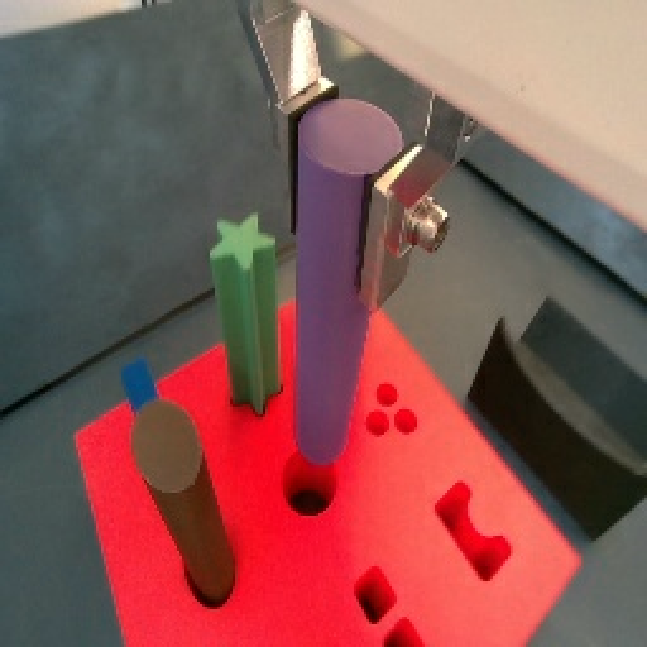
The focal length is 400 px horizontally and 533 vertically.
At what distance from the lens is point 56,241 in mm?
335

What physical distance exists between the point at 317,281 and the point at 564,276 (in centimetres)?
40.0

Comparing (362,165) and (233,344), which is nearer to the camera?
(362,165)

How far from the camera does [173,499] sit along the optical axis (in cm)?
14.4

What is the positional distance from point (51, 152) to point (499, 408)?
15.99 inches

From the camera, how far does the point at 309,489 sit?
289mm

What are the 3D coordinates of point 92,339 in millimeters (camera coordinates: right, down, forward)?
(-198, 9, 348)

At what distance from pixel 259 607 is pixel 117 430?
130 millimetres

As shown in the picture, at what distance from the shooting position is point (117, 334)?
0.357 m

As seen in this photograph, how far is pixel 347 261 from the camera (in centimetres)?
13.7

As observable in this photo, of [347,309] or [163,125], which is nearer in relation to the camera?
[347,309]

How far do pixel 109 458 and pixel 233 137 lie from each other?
0.852ft

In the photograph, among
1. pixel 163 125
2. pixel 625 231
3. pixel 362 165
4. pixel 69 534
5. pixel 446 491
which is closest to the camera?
pixel 362 165

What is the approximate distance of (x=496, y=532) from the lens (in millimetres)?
238

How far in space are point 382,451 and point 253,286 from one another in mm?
122

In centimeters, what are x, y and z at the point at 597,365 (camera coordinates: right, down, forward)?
(24.3, 2.5, 33.8)

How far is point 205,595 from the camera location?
21.5 centimetres

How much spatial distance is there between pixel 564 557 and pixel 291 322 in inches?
8.48

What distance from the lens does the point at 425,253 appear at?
44.5 centimetres

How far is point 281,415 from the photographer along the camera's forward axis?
0.903 ft

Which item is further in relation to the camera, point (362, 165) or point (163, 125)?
point (163, 125)

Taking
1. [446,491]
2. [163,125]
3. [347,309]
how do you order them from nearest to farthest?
[347,309] < [446,491] < [163,125]

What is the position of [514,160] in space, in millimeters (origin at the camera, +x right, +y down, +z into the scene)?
(253, -159, 501)
